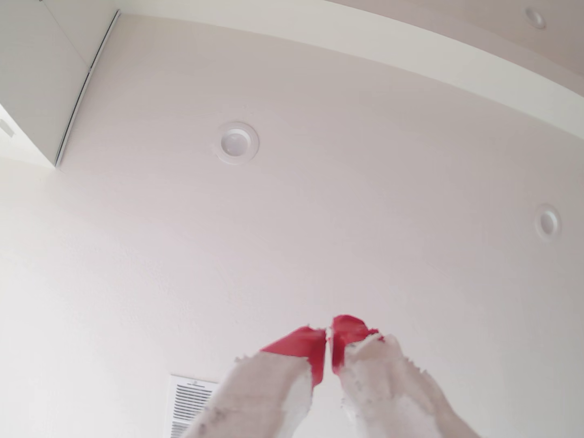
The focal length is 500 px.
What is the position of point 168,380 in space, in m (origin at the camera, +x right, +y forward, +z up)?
(-0.212, 0.801, -0.277)

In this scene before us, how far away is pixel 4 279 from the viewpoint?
80.4cm

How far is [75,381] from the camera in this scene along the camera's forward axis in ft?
2.558

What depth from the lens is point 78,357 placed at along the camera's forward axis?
79.1 centimetres

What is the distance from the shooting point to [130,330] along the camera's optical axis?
81.3 cm

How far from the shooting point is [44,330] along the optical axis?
0.794 meters

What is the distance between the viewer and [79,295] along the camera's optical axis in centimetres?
81.6

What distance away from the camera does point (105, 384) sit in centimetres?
78.6

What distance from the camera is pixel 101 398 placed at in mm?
779

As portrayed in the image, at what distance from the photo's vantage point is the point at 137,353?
31.70 inches

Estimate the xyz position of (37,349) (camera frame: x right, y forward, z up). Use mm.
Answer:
(-469, 784, -239)
